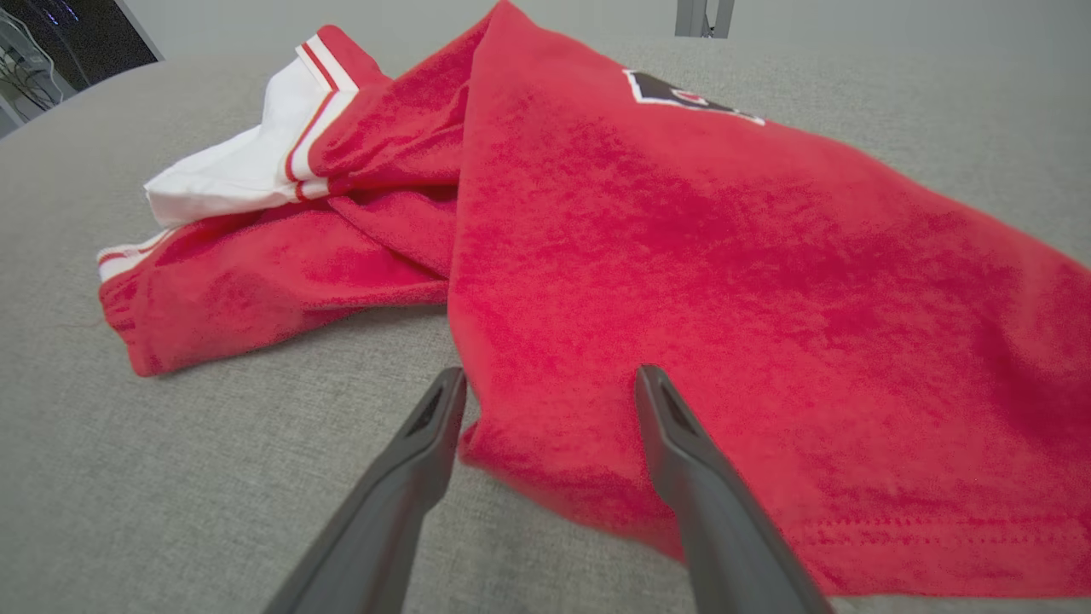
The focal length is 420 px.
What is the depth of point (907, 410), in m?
0.103
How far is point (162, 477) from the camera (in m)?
0.135
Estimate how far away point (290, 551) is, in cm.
11.8
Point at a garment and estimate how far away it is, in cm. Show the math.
Location: (668, 233)
Edges: (565, 517), (708, 101)
Size in pixels = √((708 − 565)² + (517 − 101)²) = 440 px
Actual size ≈ 13.0 cm
Depth = focal length × actual size ÷ size in pixels = 420 × 13.0 ÷ 440 = 12.4 cm
